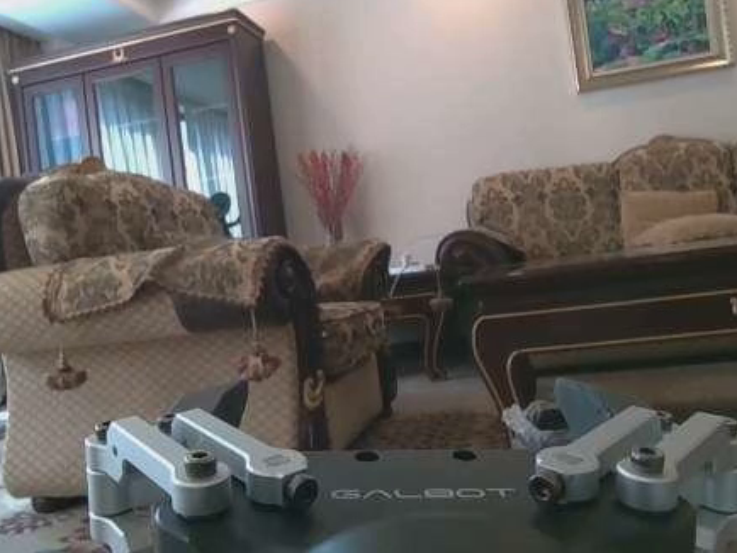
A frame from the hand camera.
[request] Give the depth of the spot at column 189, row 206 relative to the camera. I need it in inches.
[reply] 96.5 inches
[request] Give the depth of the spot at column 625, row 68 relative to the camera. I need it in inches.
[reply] 138.9 inches
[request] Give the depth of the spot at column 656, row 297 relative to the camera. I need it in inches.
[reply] 62.0 inches
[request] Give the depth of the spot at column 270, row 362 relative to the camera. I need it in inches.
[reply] 58.6 inches
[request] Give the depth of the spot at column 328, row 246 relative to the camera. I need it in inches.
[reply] 98.9 inches
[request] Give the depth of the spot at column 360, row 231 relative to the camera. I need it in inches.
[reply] 153.1 inches
